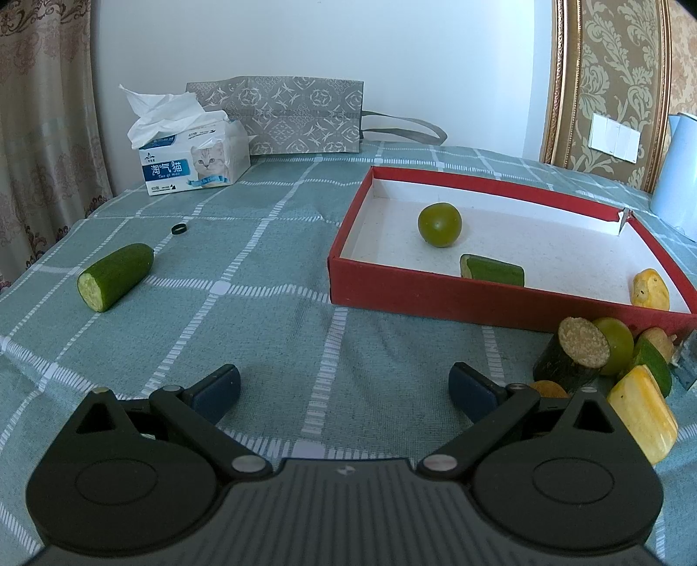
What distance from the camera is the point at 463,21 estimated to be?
1.721 ft

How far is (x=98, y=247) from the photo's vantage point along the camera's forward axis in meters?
0.272

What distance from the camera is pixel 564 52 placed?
1.451 feet

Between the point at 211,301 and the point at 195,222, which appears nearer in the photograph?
the point at 211,301

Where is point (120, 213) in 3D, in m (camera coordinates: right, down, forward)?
(-0.289, -0.099, 0.338)

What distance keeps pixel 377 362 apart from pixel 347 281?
5.0 cm

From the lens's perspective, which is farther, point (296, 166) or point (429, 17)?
point (429, 17)

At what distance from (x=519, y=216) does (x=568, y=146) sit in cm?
49.6

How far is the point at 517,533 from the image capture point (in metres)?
0.037

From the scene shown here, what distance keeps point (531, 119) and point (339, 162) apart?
54.8 cm

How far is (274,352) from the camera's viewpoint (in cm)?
17.2

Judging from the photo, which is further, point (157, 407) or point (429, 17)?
point (429, 17)

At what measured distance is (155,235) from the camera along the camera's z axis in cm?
28.2

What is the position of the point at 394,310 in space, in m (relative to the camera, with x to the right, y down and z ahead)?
(0.029, 0.012, 0.194)

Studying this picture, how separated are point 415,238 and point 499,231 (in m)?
0.089

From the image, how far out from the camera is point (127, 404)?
0.265 feet

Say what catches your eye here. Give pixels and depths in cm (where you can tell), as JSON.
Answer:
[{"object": "tissue box", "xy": [191, 161], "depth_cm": 35.4}, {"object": "red tray", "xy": [435, 300], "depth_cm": 18.2}, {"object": "grey patterned bag", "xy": [283, 115], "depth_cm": 44.4}, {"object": "yellow fruit chunk", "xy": [651, 289]}, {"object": "small black ring", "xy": [179, 229]}]

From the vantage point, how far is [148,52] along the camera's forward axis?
1.991 feet
